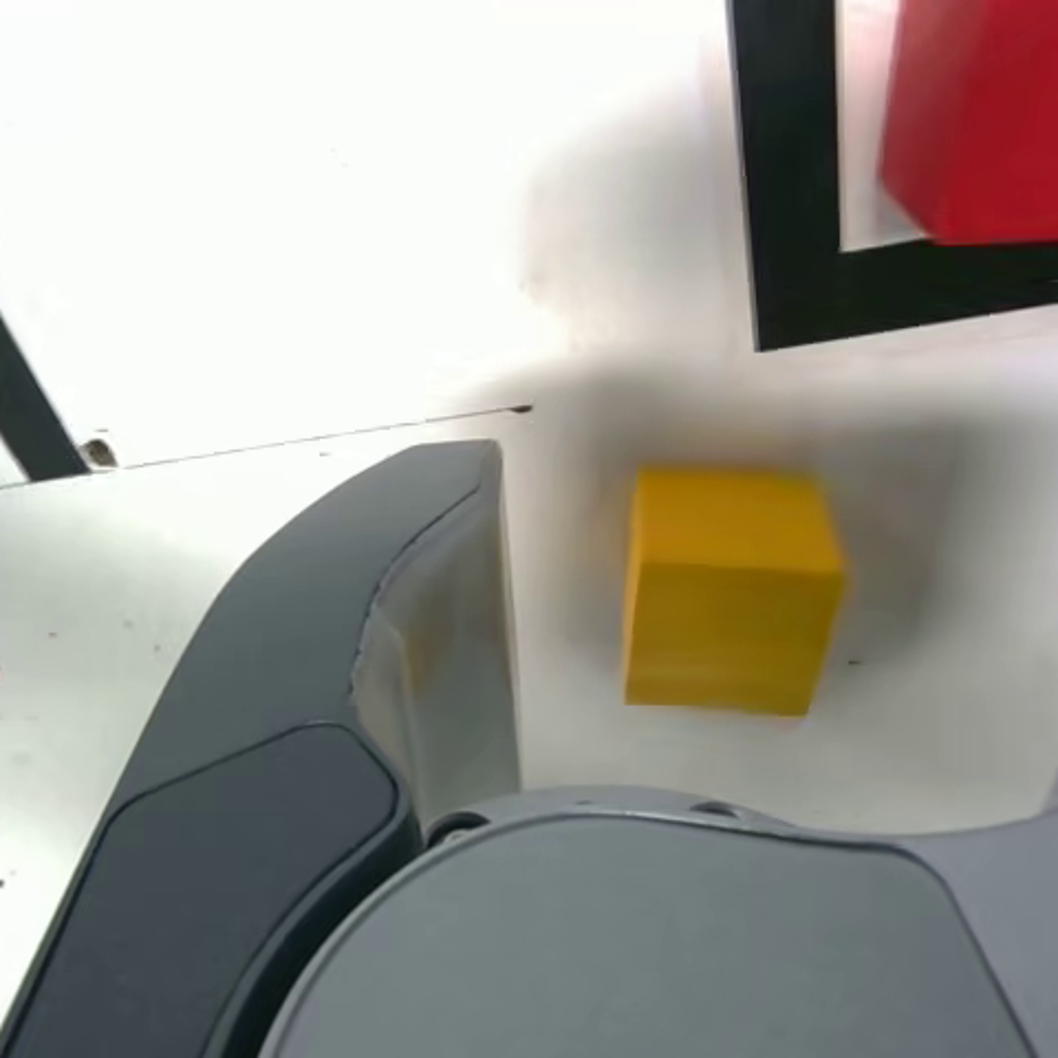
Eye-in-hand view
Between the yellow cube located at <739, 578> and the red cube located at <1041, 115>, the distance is 8.9 cm.
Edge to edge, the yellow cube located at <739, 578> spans 4.2 cm.
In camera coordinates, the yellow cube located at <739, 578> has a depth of 17.0 cm.
